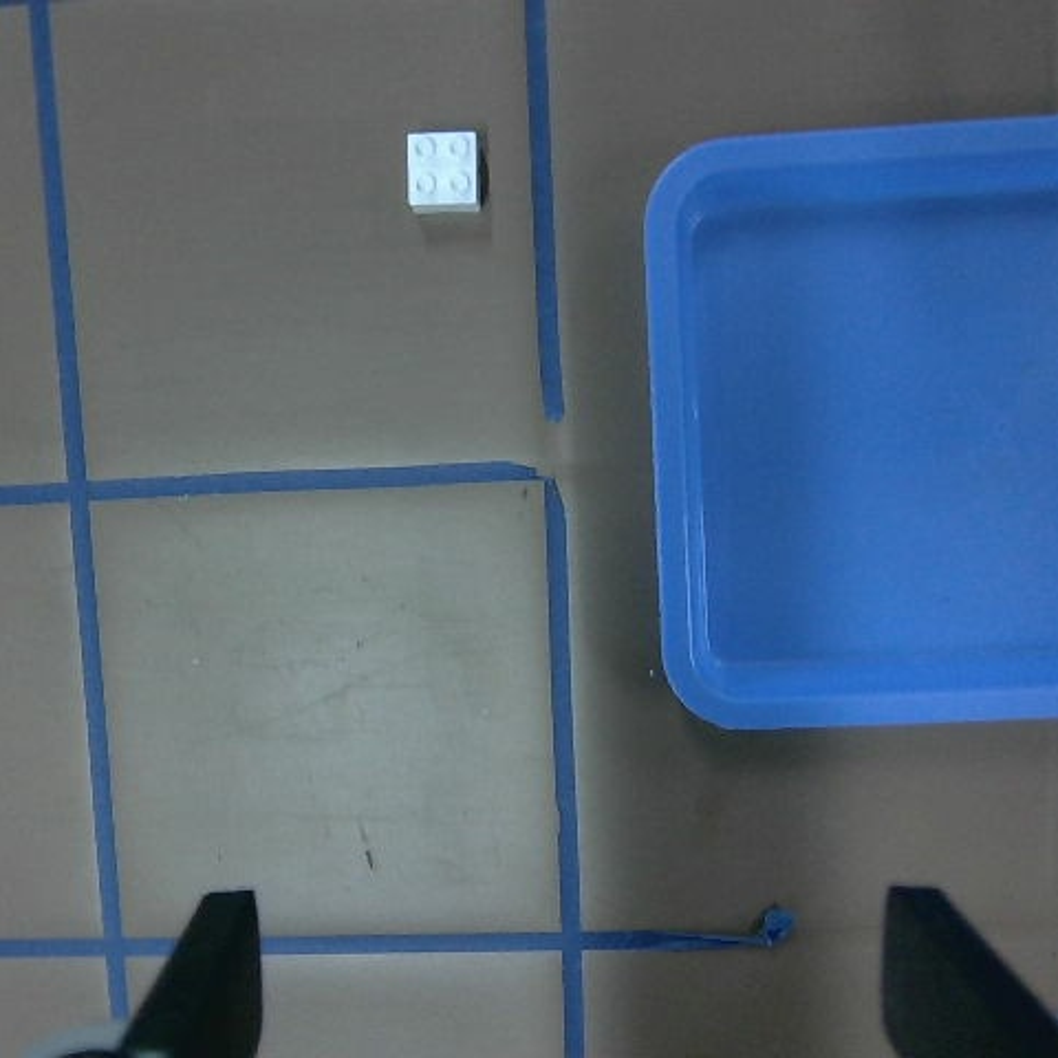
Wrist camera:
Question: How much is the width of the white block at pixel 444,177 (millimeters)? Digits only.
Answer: 34

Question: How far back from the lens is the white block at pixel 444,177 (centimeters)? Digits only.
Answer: 48.4

